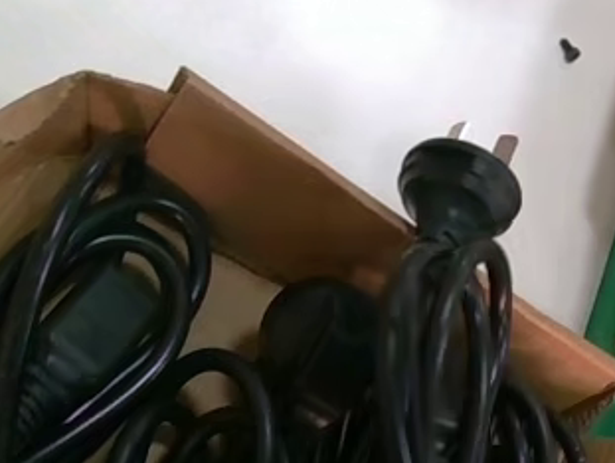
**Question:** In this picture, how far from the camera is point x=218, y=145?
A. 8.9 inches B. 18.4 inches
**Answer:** A

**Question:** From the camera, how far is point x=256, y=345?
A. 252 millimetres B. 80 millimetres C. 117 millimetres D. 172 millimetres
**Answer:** A

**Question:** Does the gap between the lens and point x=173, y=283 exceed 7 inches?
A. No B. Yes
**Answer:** B

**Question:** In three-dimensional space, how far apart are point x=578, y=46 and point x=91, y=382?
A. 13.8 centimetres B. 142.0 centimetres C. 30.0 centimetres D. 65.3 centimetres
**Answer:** C

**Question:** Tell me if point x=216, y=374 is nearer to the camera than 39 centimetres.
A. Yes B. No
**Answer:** A

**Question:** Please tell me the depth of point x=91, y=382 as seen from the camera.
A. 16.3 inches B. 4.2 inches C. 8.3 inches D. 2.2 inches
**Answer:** C

